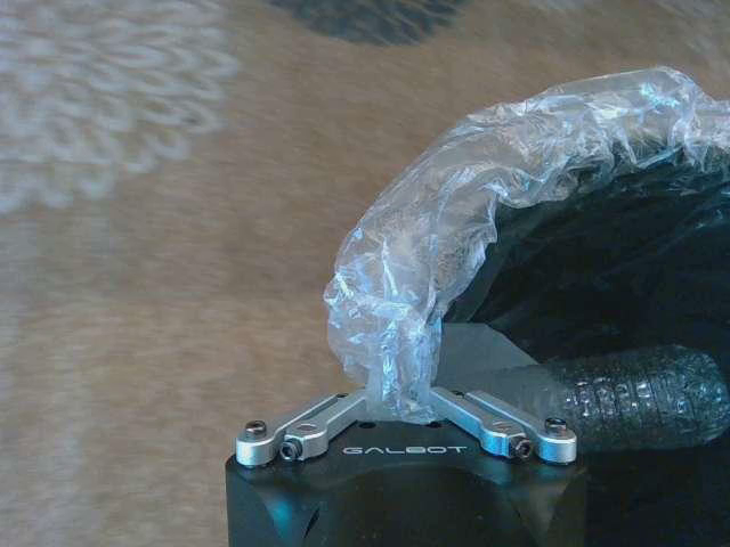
The z-distance from the camera to the spot at 54,522 is 38.3 centimeters.
From the viewpoint of this photo, the spot at 212,362 is 45.6 centimeters away.
Measured in 3D, the distance from the spot at 650,47 to the spot at 99,396 is 99.6 centimeters.
In this image, the depth of the spot at 650,47 is roughly 79.5 centimeters.
The distance from the camera to the spot at 99,396 comes out to 42.4 centimeters.
